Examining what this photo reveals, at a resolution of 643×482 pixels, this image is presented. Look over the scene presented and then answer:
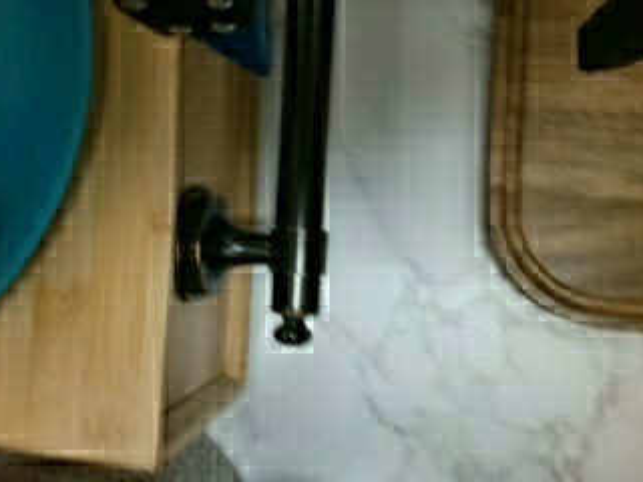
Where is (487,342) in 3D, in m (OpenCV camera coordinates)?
(0.088, 0.054, 0.335)

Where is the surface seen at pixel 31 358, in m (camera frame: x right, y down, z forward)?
(-0.111, 0.045, 0.234)

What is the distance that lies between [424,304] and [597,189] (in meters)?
0.104

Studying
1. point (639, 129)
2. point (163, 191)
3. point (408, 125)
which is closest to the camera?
point (163, 191)

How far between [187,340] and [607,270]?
20.6 cm

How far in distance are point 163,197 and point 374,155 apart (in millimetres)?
153

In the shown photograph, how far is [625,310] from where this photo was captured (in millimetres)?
311

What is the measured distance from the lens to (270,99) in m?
0.354

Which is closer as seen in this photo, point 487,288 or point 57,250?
point 57,250

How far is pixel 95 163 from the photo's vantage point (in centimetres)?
23.0

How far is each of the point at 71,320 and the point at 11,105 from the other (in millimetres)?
83

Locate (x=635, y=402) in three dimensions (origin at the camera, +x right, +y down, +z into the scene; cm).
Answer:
(15.9, 8.2, 32.3)

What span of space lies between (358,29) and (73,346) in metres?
0.228

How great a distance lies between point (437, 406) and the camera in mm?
339

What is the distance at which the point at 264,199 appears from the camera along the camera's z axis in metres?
0.354

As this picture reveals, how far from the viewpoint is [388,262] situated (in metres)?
0.345

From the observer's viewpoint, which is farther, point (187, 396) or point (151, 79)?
point (187, 396)

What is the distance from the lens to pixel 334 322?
34.9 cm

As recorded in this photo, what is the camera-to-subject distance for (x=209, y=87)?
282 millimetres

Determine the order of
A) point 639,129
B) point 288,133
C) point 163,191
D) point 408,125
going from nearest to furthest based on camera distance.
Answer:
1. point 163,191
2. point 288,133
3. point 639,129
4. point 408,125

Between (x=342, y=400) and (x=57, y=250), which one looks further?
(x=342, y=400)

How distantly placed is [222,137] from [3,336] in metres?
0.132

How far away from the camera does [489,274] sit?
0.335 m
